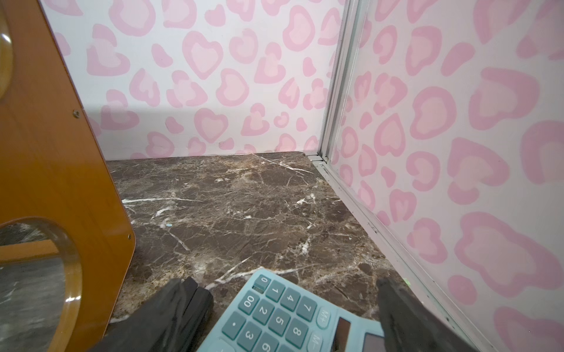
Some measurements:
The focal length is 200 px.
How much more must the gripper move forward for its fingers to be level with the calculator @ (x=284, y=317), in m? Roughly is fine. 0.04 m.
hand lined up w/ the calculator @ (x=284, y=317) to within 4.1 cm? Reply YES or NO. NO.
